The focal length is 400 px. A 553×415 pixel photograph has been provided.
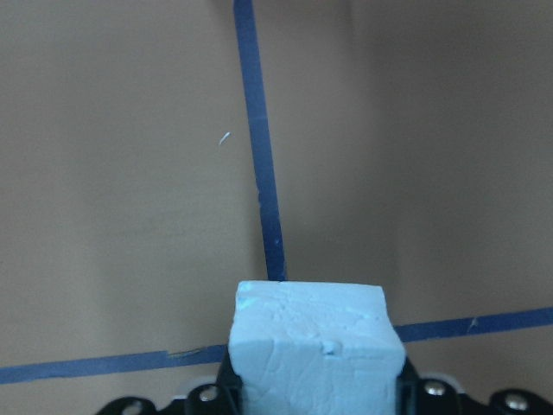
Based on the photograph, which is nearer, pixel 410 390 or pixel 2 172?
pixel 410 390

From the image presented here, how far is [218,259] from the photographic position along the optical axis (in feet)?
0.696

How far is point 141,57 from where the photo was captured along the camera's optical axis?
0.201 meters

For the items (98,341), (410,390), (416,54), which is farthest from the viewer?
(98,341)

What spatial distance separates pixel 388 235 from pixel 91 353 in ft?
0.568

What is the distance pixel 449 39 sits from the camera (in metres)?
0.197

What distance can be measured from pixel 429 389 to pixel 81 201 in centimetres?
18.4

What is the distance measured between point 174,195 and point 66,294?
0.080 m

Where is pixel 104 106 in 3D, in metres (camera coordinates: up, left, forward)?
(0.052, 0.089, 0.204)

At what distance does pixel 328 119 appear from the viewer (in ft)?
0.666

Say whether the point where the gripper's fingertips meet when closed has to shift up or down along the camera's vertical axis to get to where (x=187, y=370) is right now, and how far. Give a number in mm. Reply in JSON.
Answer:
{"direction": "down", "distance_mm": 31}

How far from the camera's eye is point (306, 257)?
21.1 cm

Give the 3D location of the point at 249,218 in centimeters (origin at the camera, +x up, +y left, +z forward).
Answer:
(-0.5, 1.5, 20.9)

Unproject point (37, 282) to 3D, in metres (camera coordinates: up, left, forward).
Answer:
(-0.039, 0.130, 0.215)

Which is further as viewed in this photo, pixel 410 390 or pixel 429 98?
pixel 429 98

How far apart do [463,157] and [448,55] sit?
0.051 m

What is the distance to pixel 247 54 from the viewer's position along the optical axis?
20.0 centimetres

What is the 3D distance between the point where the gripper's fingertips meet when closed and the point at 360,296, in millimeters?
30

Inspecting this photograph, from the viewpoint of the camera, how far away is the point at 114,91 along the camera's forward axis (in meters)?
0.203

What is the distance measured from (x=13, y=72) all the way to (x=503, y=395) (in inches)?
9.75

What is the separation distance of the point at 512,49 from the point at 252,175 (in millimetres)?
143

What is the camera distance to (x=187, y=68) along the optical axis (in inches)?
7.92

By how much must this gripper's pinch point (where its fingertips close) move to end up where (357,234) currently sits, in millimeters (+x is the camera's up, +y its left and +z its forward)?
(44, -29, 49)

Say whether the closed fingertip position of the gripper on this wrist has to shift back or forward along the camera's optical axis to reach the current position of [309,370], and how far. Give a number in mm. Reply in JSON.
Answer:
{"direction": "back", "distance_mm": 30}

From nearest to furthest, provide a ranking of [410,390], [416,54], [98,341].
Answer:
[410,390]
[416,54]
[98,341]

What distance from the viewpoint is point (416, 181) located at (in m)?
0.206

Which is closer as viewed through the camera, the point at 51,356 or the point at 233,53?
the point at 233,53
